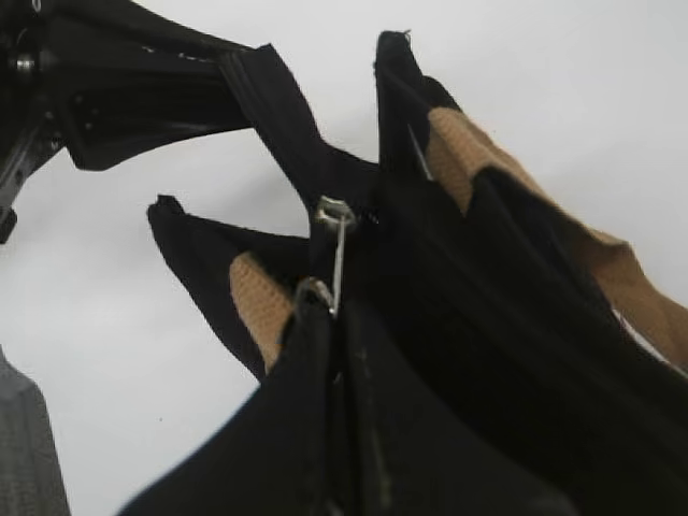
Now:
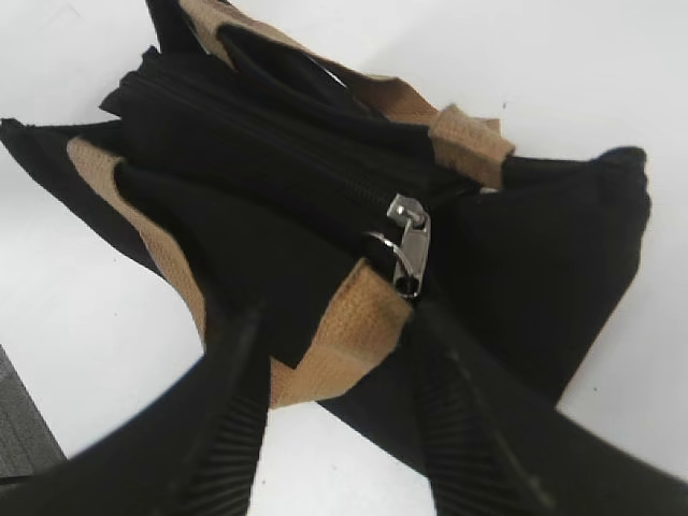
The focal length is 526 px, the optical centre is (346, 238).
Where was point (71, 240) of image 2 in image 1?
[125, 296]
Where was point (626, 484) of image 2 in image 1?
on the gripper
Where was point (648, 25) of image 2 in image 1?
out of view
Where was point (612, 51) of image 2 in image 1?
out of view
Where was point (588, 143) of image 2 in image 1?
out of view
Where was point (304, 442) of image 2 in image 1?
out of view
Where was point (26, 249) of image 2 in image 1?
[72, 294]
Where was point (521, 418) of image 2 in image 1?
on the gripper
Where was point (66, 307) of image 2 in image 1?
[100, 375]
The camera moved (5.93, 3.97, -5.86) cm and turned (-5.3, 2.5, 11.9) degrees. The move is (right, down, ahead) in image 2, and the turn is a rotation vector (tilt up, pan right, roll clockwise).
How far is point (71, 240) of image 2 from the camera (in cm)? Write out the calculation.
Same point in image 1: (125, 296)
Lens distortion: small
Without the rotation = (125, 296) rotated by (5.3, -2.5, -11.9) degrees = (112, 295)
Disparity in y = 295 - 240 = 55 px
Pixels from centre = 295 - 238 = 57 px
Depth = (focal length × move down - pixels from centre × move ahead) / disparity = (526 × 3.97 - 57 × (-5.86)) / 55 = (2088.22 - (-334.02)) / 55 = 2422.24 / 55 = 44.0 cm
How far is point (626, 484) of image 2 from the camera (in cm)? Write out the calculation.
Same point in image 1: it moves with the camera, so can't triangulate
Estimated depth ≈ 6.0 cm
